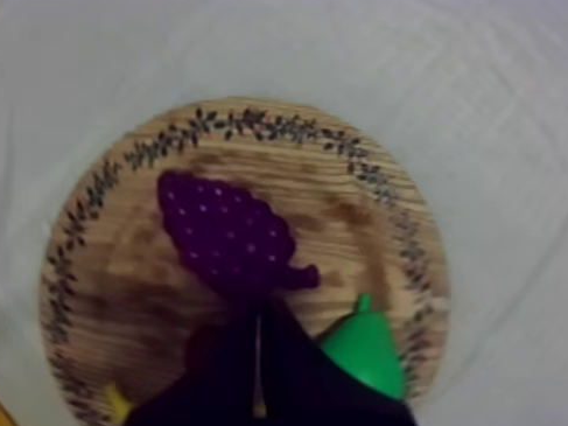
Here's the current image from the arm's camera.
Which is farther out, the grapes at (228, 234) or the spot at (121, 252)?
The spot at (121, 252) is further away.
How far apart, point to point, are the grapes at (228, 234) and the spot at (477, 402) in inches?
It's about 9.8 inches.
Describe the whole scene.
A round, wood-patterned plate with a leafy border sits on a pale, slightly wrinkled surface. Several fruit-like objects lie on it, including a bunch of grapes and a pear shape. The dark gripper reaches in from the bottom and hides part of the plate.
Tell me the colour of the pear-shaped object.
The pear-shaped object is bright green.
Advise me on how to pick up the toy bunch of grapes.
Close the gripper gently across the narrower part of the bunch and lift it straight up, so that it doesn't knock its neighbours.
